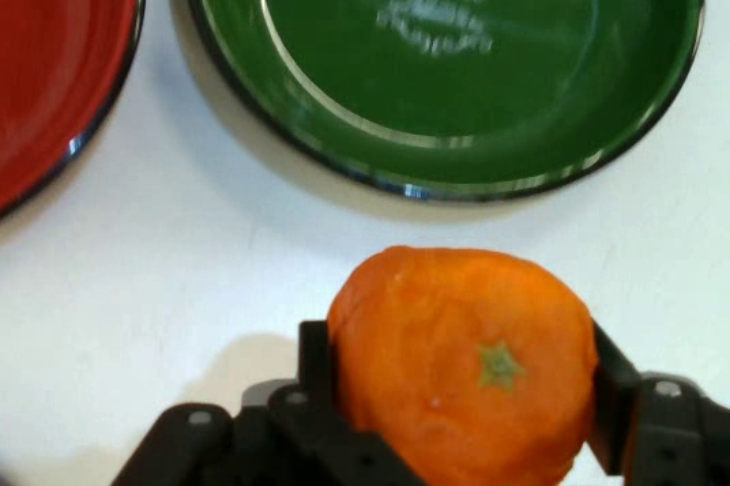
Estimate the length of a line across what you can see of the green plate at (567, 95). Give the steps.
True span ≈ 20.8 cm
Edges: (204, 45), (697, 45)
Apparent span = 697 − 204 = 493 px
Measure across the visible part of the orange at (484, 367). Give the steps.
True span ≈ 4.7 cm
Edges: (338, 367), (595, 367)
Apparent span = 595 − 338 = 257 px
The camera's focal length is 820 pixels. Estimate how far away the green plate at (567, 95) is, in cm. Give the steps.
Distance = focal length × true span / apparent span = 820 × 20.8 / 493 = 34.6 cm
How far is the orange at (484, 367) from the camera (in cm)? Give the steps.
Distance = focal length × true span / apparent span = 820 × 4.7 / 257 = 15.0 cm
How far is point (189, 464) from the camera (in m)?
0.12
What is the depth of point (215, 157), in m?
0.35
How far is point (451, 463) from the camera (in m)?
0.14
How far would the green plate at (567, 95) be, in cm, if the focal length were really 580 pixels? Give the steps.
Distance = focal length × true span / apparent span = 580 × 20.8 / 493 = 24.5 cm
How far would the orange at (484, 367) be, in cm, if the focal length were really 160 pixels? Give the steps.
Distance = focal length × true span / apparent span = 160 × 4.7 / 257 = 2.9 cm
